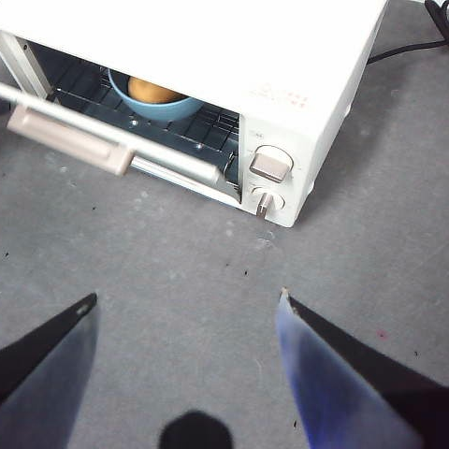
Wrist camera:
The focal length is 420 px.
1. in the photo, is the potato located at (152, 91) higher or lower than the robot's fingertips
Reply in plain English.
In the photo, the potato located at (152, 91) appears higher than the robot's fingertips.
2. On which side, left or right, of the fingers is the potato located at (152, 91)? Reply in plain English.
Relative to my fingers, the potato located at (152, 91) is on my left.
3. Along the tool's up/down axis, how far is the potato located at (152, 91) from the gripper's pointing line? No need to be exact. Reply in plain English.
The gripper-frame vertical offset from the gripper line to the potato located at (152, 91) comes out to 4 cm up.
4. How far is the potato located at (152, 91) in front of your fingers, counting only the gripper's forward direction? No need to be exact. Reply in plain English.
For the fingertips to be even with the potato located at (152, 91), the arm must advance 31 cm.
